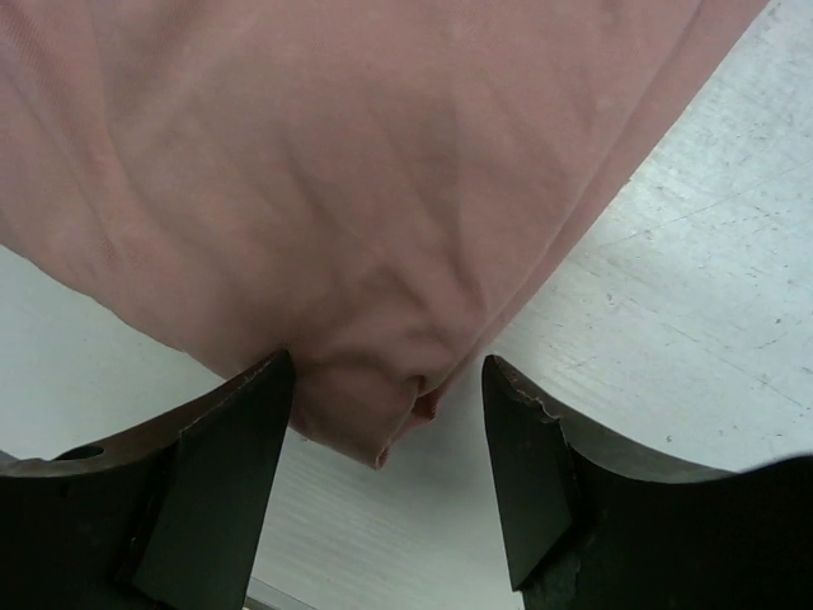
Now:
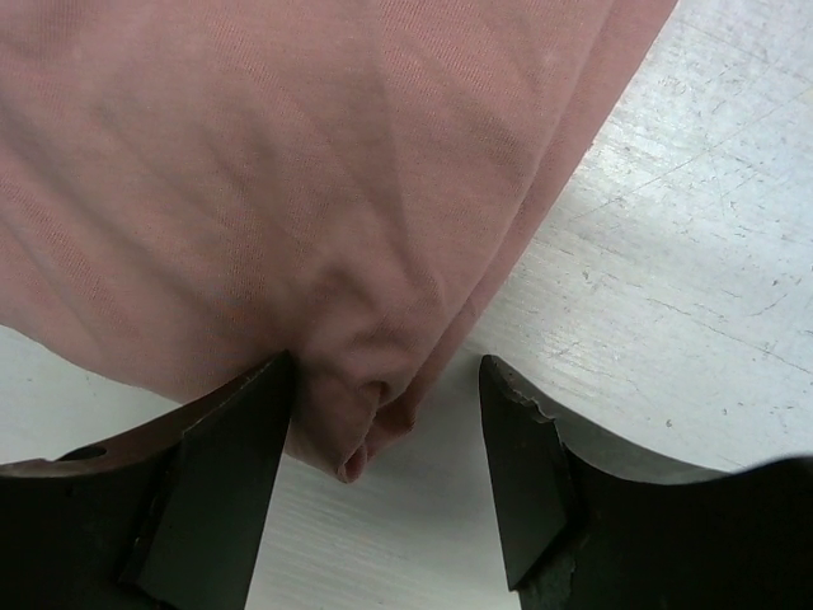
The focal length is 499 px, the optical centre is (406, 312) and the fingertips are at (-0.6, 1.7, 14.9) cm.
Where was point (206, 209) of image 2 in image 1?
[268, 197]
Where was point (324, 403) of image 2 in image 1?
[357, 394]
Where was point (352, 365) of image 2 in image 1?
[397, 358]
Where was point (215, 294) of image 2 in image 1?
[260, 276]
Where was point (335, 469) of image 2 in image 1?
[371, 457]
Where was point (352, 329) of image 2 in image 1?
[394, 325]
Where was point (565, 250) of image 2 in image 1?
[593, 273]
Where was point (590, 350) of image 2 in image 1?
[605, 364]
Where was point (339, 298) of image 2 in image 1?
[386, 296]
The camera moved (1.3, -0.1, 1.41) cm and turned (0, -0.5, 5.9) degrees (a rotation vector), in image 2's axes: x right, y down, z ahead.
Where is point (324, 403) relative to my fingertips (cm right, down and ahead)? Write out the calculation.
Match in image 1: (357, 394)
Lens distortion: small
With the camera's turn undone = (357, 394) rotated by (0, 0.5, -5.9) degrees = (370, 398)
Shift in x = 370 - 324 = 46 px
Pixels from centre = 370 - 406 = -36 px
Depth = (focal length × move right - pixels from centre × move ahead) / shift = (499 × 1.3 - (-36) × 1.41) / 46 = (648.7 - (-50.76)) / 46 = 699.46 / 46 = 15.2 cm
Right of the camera = (x - centre x) × depth / focal length = (324 - 406) × 15.2 / 499 = -2.5 cm
Down from the camera = (y - centre y) × depth / focal length = (403 - 312) × 15.2 / 499 = 2.8 cm
Offset = (right, down, depth) - fingertips = (-2.5, 2.8, 15.2) - (-0.6, 1.7, 14.9) = (-1.9, 1.1, 0.3) cm
Between the fingers? yes
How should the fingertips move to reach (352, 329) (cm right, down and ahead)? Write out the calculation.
Match in image 1: (394, 325)
Lens distortion: small
With the camera's turn undone = (394, 325) rotated by (0, 0.5, -5.9) degrees = (400, 326)
Shift in x = 400 - 352 = 48 px
Pixels from centre = 400 - 406 = -6 px
Depth = (focal length × move right - pixels from centre × move ahead) / shift = (499 × 1.3 - (-6) × 1.41) / 48 = (648.7 - (-8.46)) / 48 = 657.16 / 48 = 13.7 cm
Right of the camera = (x - centre x) × depth / focal length = (352 - 406) × 13.7 / 499 = -1.5 cm
Down from the camera = (y - centre y) × depth / focal length = (329 - 312) × 13.7 / 499 = 0.5 cm
Offset = (right, down, depth) - fingertips = (-1.5, 0.5, 13.7) - (-0.6, 1.7, 14.9) = (-0.9, -1.2, -1.2) cm
Between the fingers? maybe
